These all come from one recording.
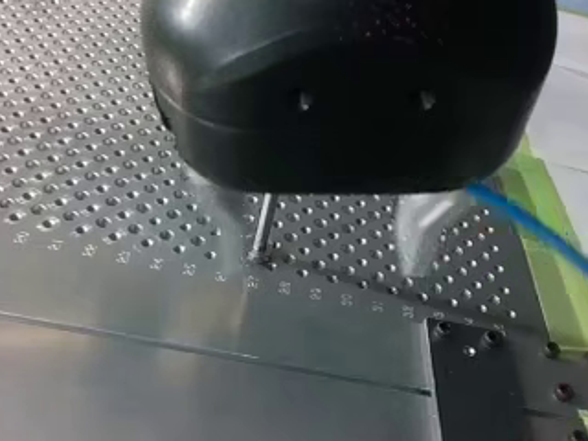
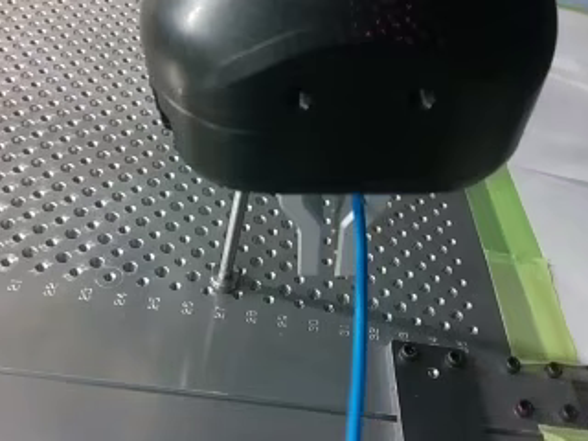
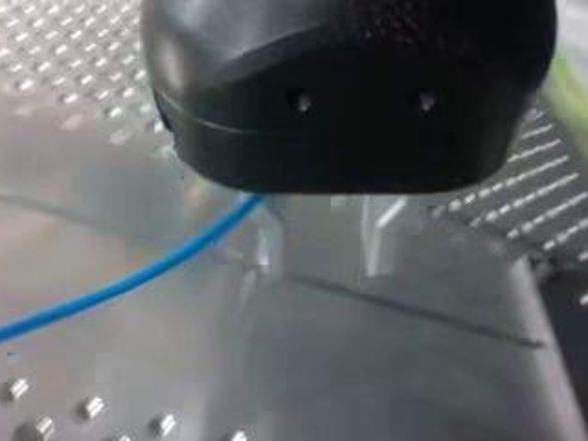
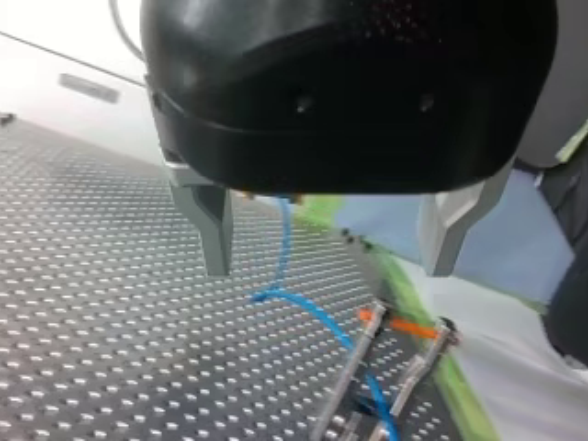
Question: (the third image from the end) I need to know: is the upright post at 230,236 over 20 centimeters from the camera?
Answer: yes

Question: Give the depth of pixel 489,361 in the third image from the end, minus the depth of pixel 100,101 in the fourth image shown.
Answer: -83.1 centimeters

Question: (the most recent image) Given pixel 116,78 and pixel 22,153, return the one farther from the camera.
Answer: pixel 116,78

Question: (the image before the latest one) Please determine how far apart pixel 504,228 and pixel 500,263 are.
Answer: about 3.0 centimeters

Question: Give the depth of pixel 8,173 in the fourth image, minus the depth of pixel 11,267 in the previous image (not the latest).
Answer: 41.4 centimeters

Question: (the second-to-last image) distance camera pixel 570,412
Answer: about 19.7 centimeters

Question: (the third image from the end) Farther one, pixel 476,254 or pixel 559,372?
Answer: pixel 476,254

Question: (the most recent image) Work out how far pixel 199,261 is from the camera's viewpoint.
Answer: about 56.7 centimeters

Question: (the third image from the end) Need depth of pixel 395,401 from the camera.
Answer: about 32.3 centimeters

